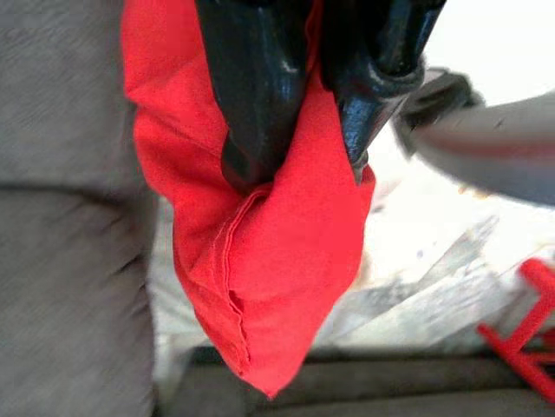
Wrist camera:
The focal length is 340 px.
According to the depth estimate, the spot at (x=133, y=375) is 27cm from the camera.
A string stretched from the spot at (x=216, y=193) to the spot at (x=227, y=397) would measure 92cm.
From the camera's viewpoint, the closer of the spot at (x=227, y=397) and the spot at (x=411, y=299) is the spot at (x=227, y=397).
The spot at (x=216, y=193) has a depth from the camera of 11cm.
